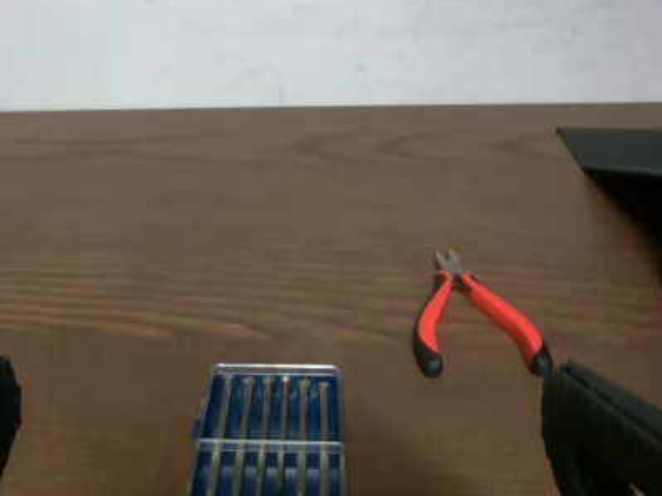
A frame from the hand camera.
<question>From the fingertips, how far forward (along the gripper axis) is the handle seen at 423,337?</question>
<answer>16.7 centimeters</answer>
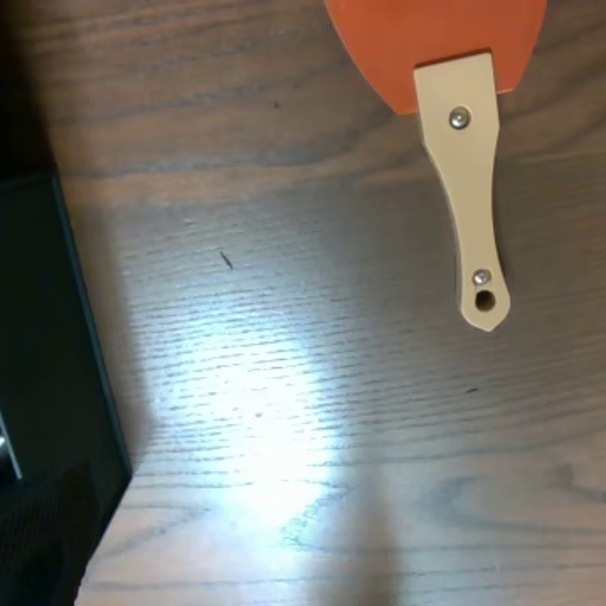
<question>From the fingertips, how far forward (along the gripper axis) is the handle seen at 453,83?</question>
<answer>17.8 centimeters</answer>
